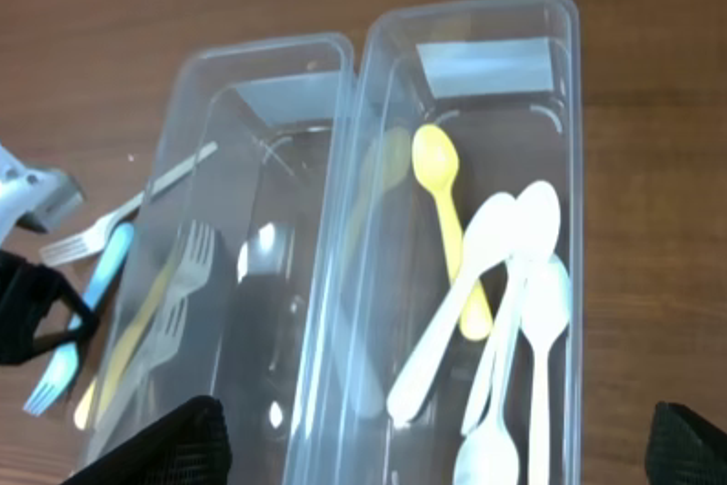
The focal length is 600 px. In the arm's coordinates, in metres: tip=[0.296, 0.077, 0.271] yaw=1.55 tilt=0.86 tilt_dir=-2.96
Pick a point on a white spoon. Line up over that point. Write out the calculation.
White spoon: pixel (488, 246)
Where the gripper would land: (548, 455)
Gap right in the image ≈ -0.030 m
Gap up in the image ≈ 0.125 m
Image right, in the arm's axes = (cos(yaw), sin(yaw)) = (cos(1.55), sin(1.55)) = (0.021, 1.000)
Image up, in the arm's axes = (-sin(yaw), cos(yaw)) = (-1.000, 0.021)
Move = gap right × image right + gap up × image up = -0.030 × (0.021, 1.000) + 0.125 × (-1.000, 0.021) = (-0.126, -0.027) m
Goal = tip + move = (0.296, 0.077) + (-0.126, -0.027) = (0.170, 0.050) m
Distance to move = √((-0.126)² + (-0.027)²) = 0.129 m
Lined up before the move (within 0.02 m)? 0.129 ≥ 0.02, so no
